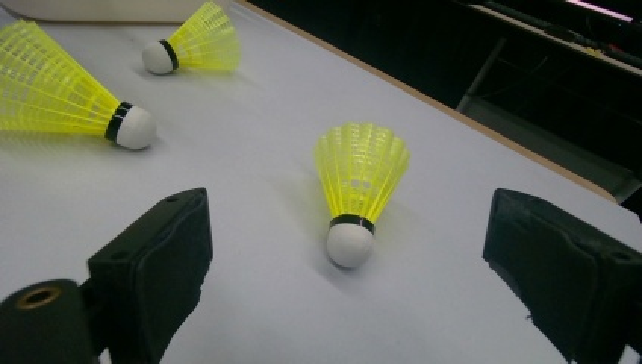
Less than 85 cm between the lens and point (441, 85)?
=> No
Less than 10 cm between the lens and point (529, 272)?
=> Yes
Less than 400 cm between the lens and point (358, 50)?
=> Yes
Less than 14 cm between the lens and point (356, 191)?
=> No
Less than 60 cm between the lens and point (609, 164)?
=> No
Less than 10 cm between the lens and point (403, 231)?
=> No
